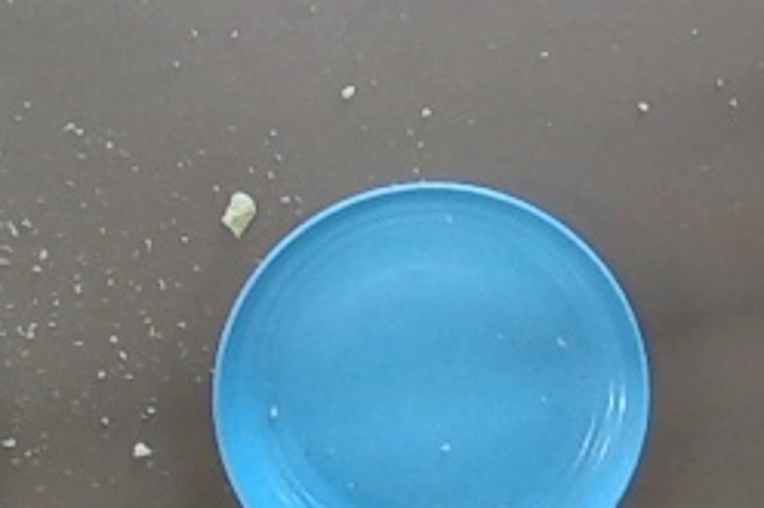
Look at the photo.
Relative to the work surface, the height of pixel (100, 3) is 0 in.
